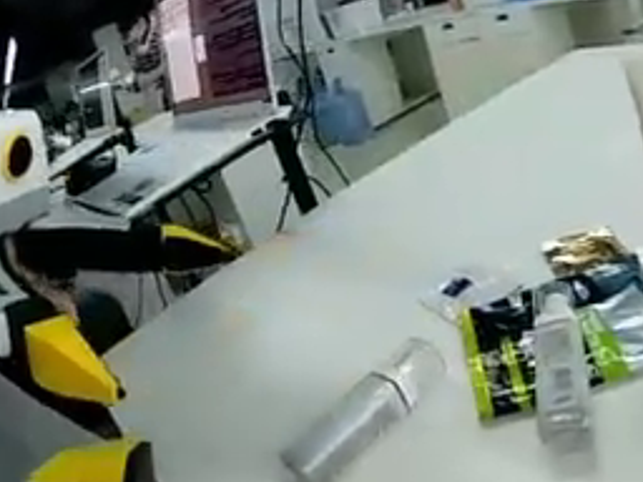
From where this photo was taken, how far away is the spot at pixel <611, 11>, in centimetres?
281.6
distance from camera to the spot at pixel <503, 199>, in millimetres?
536
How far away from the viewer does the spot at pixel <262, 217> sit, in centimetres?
228.1
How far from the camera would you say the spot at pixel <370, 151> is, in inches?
138.0
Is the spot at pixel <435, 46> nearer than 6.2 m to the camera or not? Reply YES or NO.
YES
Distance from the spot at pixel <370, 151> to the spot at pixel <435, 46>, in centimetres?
84.9
